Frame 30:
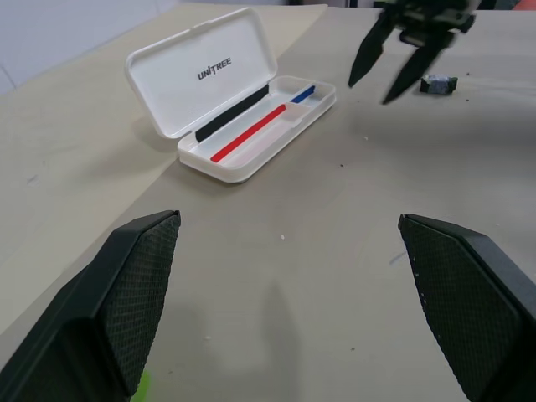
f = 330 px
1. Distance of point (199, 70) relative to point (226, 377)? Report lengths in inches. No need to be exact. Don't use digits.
Eleven inches.
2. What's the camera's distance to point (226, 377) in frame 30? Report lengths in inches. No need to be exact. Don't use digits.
Seven inches.
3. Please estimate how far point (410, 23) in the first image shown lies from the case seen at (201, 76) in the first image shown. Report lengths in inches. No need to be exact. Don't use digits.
Eight inches.
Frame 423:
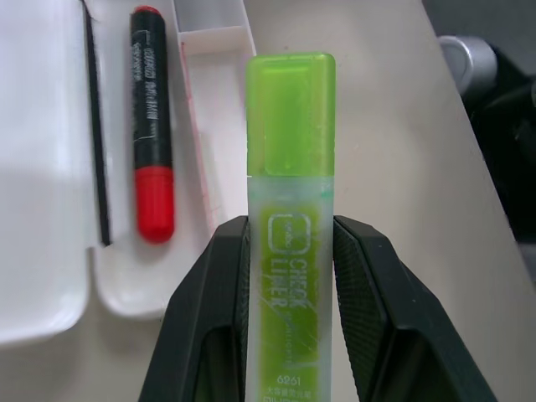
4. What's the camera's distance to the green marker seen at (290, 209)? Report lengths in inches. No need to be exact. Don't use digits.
Four inches.
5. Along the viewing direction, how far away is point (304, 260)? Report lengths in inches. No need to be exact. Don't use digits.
Four inches.
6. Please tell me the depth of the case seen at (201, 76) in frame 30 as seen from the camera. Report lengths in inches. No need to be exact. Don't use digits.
Thirteen inches.
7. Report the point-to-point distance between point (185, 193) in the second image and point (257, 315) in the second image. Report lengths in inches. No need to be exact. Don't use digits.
Three inches.
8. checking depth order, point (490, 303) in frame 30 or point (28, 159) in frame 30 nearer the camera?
Point (490, 303) in frame 30.
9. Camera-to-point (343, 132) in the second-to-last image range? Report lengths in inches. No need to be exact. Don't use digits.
Thirteen inches.
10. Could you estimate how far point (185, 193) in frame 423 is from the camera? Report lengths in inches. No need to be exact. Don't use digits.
Six inches.
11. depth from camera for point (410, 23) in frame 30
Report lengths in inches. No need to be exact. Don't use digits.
Eleven inches.
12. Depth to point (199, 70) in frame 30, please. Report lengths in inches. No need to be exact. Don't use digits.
Thirteen inches.
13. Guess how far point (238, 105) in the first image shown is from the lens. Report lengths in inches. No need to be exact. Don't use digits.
Fourteen inches.
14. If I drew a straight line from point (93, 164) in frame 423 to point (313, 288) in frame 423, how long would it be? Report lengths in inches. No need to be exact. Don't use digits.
Four inches.
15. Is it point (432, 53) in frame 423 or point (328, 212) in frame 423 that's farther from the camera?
Point (432, 53) in frame 423.
